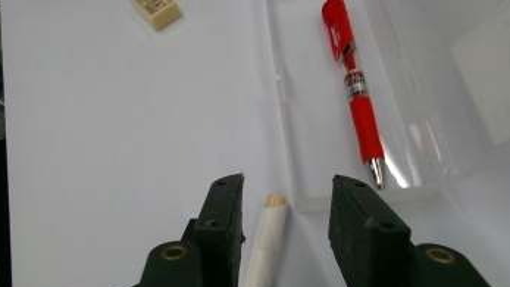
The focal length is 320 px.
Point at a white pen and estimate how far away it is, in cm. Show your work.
Location: (263, 261)
Edges: (247, 272), (271, 277)
Apparent span = sqrt((271 - 247)^2 + (277 - 272)^2) = 25 px
Physical span ≈ 1.1 cm
Depth = focal length * physical span / apparent span = 320 * 1.1 / 25 = 14.1 cm
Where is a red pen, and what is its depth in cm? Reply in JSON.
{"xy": [374, 161], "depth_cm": 16.2}
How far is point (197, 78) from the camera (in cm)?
21.2
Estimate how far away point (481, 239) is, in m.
0.151
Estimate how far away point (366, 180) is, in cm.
16.9
